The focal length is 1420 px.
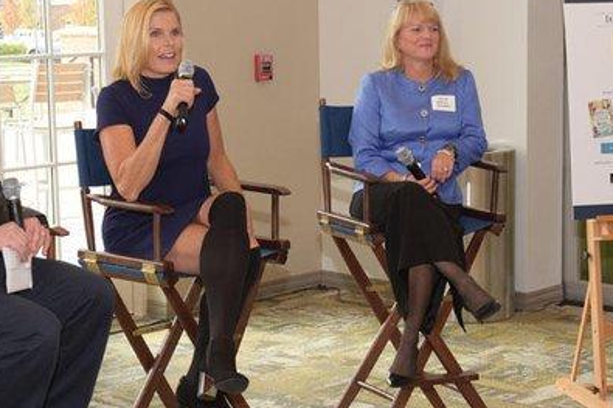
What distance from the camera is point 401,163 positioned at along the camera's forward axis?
535cm

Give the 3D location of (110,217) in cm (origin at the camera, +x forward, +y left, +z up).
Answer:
(480, 66, -5)

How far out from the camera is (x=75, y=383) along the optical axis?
4006 mm

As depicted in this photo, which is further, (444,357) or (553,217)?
(553,217)

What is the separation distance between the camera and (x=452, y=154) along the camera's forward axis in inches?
206

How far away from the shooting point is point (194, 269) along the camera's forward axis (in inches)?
181

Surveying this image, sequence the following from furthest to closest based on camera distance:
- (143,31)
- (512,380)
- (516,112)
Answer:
1. (516,112)
2. (512,380)
3. (143,31)

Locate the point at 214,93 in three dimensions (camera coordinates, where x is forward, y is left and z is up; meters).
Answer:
(5.08, 0.33, 0.39)

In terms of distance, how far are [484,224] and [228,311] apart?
1.21m

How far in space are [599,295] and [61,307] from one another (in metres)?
2.30

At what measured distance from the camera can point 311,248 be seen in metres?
7.68

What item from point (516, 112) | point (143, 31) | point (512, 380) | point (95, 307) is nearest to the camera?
point (95, 307)

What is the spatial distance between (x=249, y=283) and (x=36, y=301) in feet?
2.51

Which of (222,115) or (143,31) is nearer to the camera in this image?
(143,31)

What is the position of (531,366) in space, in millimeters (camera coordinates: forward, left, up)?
(5972, -943, -683)

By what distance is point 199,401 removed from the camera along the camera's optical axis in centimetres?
443

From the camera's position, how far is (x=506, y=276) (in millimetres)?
6900

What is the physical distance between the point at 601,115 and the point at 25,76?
2592 millimetres

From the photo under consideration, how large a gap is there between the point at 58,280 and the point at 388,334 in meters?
1.44

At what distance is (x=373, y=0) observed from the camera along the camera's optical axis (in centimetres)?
731

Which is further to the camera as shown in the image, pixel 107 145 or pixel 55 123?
pixel 55 123

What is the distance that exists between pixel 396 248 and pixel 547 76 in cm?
238

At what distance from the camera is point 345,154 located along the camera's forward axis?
550 cm
